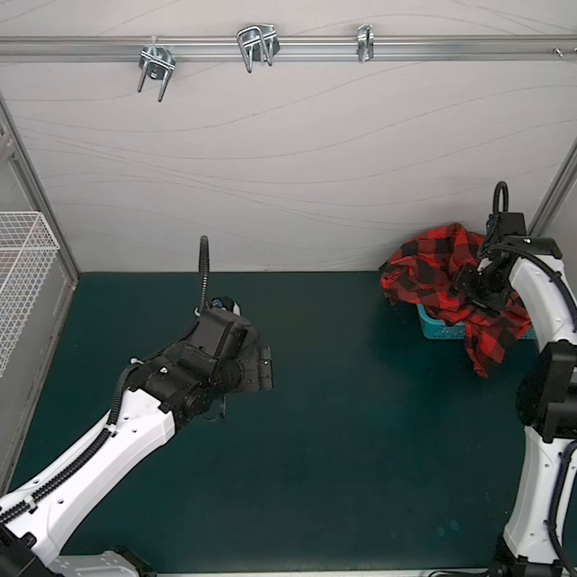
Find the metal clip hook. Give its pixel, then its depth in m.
(365, 49), 0.804 m
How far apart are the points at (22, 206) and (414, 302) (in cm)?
91.6
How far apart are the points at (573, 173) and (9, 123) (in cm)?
120.0
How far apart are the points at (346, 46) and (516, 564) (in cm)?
86.3
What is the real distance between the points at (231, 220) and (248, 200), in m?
0.086
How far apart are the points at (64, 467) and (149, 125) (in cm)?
75.4
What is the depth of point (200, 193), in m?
1.090
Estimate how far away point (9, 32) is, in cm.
82.6
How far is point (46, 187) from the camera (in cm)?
107.5
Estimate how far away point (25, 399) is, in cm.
104.6
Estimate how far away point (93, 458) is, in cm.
46.3
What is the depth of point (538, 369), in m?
0.602
